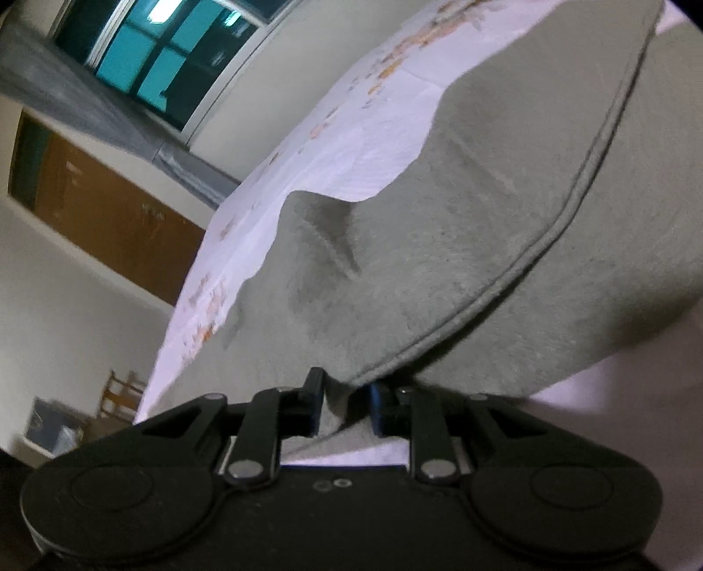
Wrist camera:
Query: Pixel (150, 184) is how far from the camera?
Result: 1.71 m
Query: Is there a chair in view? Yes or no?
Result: yes
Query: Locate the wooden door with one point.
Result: (106, 224)
